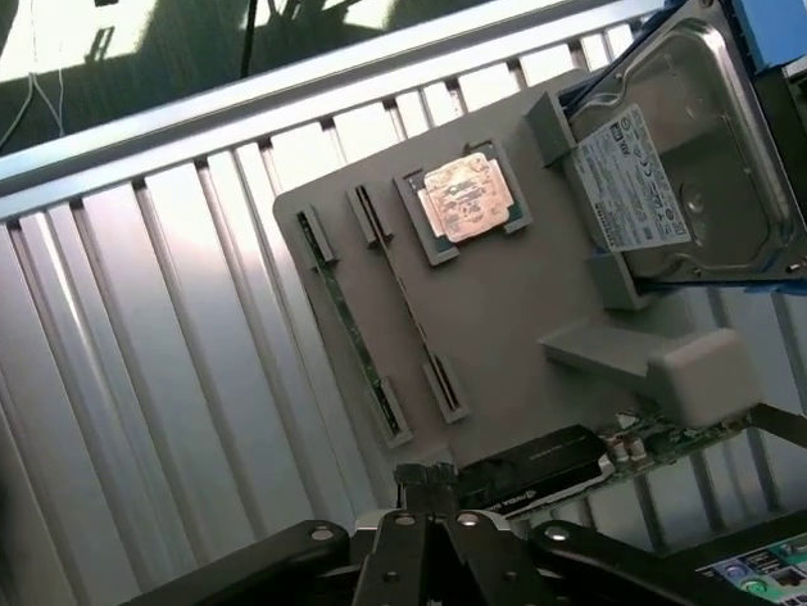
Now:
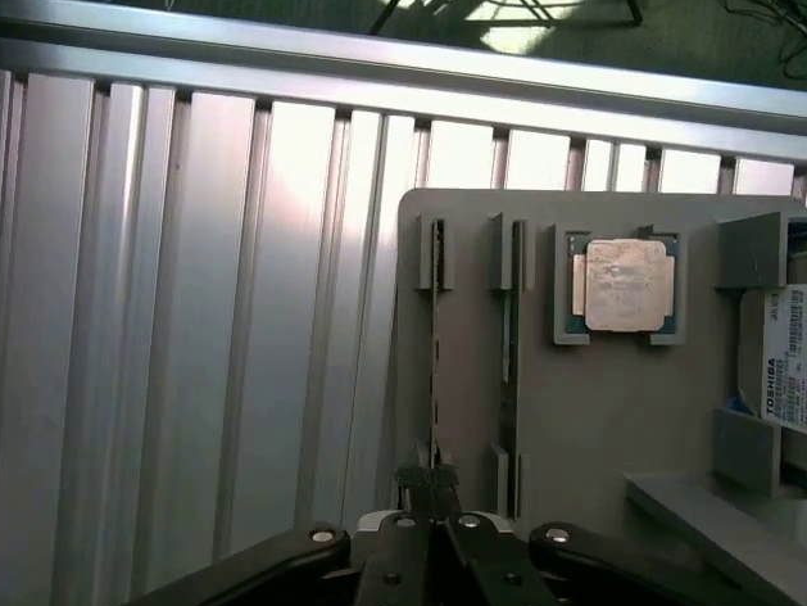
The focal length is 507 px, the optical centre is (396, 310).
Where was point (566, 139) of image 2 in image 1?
[379, 104]
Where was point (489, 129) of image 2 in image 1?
[317, 124]
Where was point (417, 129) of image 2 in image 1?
[264, 148]
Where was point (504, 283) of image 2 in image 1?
[369, 237]
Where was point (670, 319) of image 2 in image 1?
[513, 207]
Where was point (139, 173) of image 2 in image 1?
[70, 278]
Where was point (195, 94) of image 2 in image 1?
[84, 199]
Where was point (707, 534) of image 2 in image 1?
[584, 355]
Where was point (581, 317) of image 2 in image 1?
[444, 236]
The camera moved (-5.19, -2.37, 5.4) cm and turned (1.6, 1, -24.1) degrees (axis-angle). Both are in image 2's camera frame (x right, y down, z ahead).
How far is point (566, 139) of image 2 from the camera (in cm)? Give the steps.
In image 1: (379, 104)
Lens distortion: small
With the camera's turn undone = (379, 104) rotated by (-1.6, -1, 24.1) degrees = (452, 129)
Parallax in x = 452 - 566 = -114 px
Pixels from centre = 452 - 396 = 56 px
Depth = (focal length * move right - pixels from centre * move ahead) / parallax = (507 * (-5.19) - 56 * 5.4) / (-114) = (-2631.33 - 302.4) / (-114) = -2933.73 / (-114) = 25.7 cm
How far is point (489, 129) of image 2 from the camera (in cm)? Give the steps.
In image 1: (317, 124)
Lens distortion: small
With the camera's turn undone = (317, 124) rotated by (-1.6, -1, 24.1) degrees = (388, 122)
Parallax in x = 388 - 489 = -101 px
Pixels from centre = 388 - 396 = -8 px
Depth = (focal length * move right - pixels from centre * move ahead) / parallax = (507 * (-5.19) - (-8) * 5.4) / (-101) = (-2631.33 - (-43.2)) / (-101) = -2588.13 / (-101) = 25.6 cm
